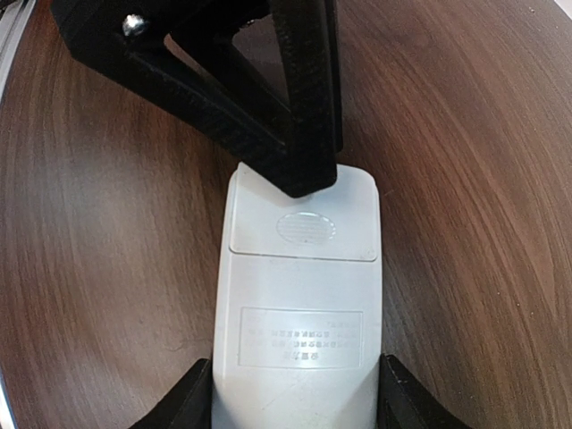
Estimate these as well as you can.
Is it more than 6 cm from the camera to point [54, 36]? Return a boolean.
True

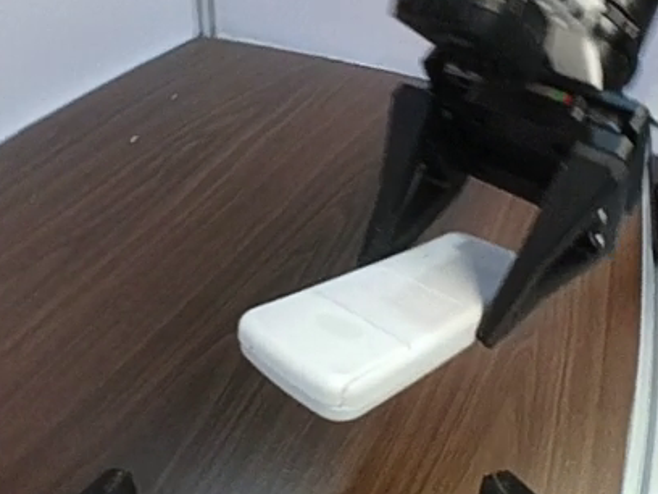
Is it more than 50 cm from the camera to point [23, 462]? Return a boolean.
False

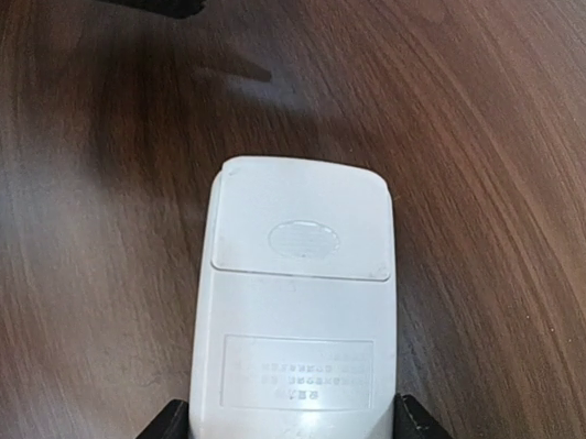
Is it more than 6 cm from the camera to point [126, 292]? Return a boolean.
True

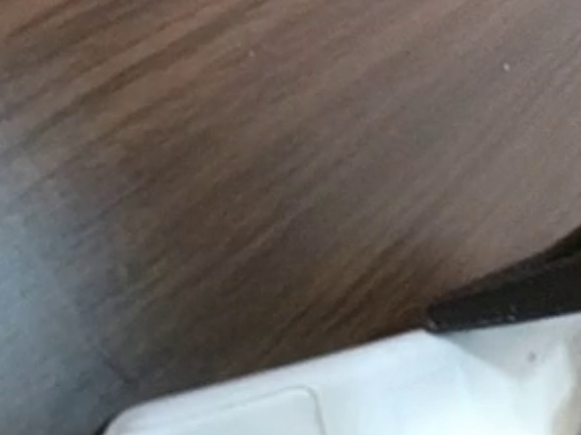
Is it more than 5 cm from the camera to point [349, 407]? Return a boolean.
True

